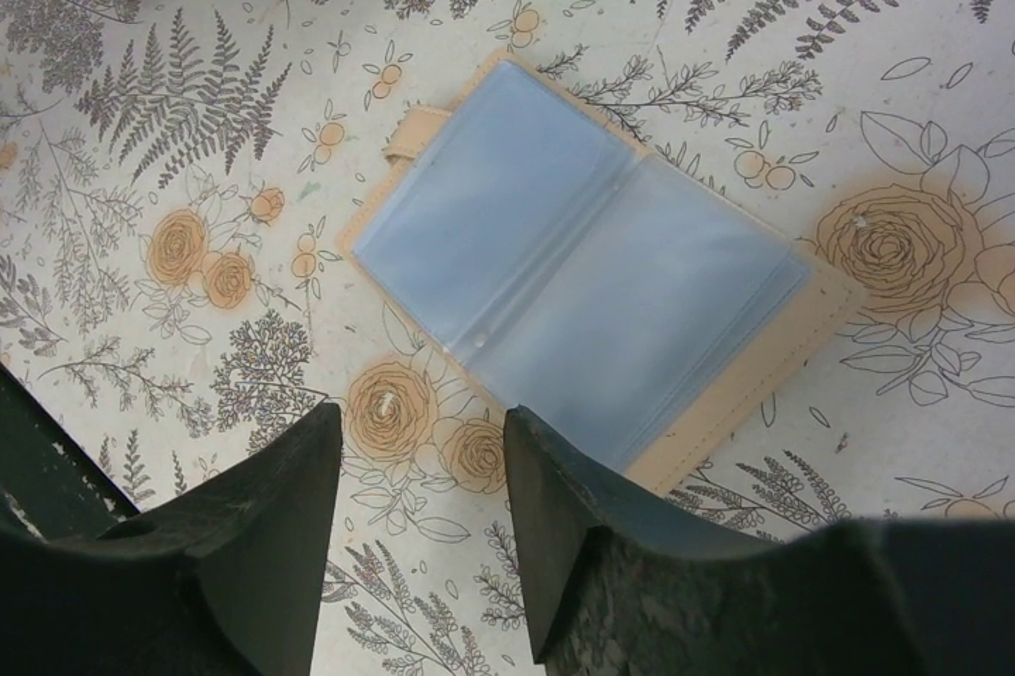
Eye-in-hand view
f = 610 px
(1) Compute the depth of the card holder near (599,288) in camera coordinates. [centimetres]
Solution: 21
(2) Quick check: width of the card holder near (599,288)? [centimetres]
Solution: 10
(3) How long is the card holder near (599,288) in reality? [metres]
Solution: 0.16
